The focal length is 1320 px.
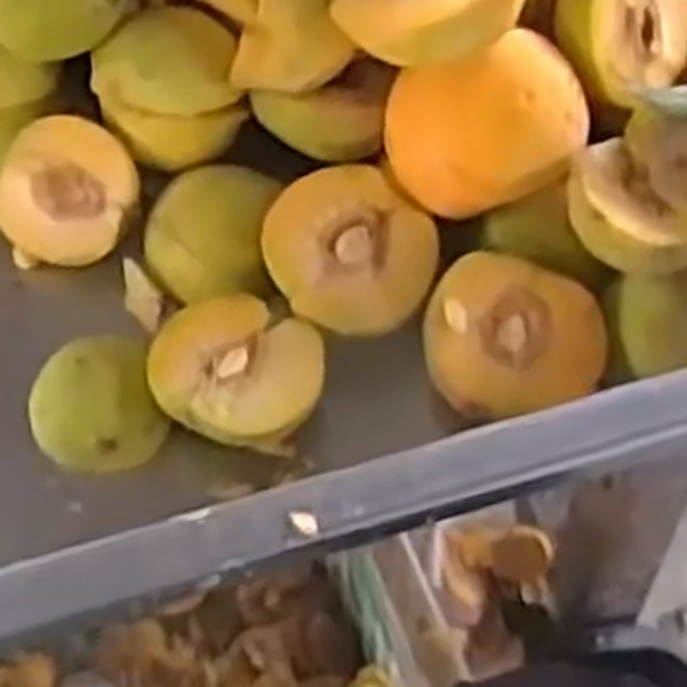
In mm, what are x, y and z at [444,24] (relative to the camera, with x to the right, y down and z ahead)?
(35, -111, 457)

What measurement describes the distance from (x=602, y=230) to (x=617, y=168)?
0.032m

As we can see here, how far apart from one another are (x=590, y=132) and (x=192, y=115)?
0.153 m

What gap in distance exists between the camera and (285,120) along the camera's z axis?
1.730ft

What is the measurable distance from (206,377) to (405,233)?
9.6cm

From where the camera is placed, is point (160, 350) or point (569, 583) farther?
point (569, 583)

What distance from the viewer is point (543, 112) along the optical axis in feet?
1.573

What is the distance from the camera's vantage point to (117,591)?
1.389 feet

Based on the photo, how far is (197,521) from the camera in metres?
0.420

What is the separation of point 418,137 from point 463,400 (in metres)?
0.100

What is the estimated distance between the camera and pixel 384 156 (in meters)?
0.523

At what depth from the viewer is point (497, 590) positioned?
76.7 cm

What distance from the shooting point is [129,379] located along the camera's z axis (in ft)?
1.573

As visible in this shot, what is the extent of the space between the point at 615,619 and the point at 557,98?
14.40 inches

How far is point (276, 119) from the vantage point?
1.734ft

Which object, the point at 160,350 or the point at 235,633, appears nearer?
the point at 160,350

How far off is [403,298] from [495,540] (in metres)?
0.299

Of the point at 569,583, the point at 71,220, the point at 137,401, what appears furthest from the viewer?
the point at 569,583

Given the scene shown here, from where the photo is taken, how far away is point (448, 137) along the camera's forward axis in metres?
0.485

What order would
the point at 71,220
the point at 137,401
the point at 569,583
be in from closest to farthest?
the point at 137,401
the point at 71,220
the point at 569,583

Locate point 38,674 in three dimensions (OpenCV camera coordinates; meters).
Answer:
(-0.190, 0.205, 0.825)

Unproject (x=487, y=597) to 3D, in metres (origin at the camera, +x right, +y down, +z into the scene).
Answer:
(0.080, 0.142, 0.765)
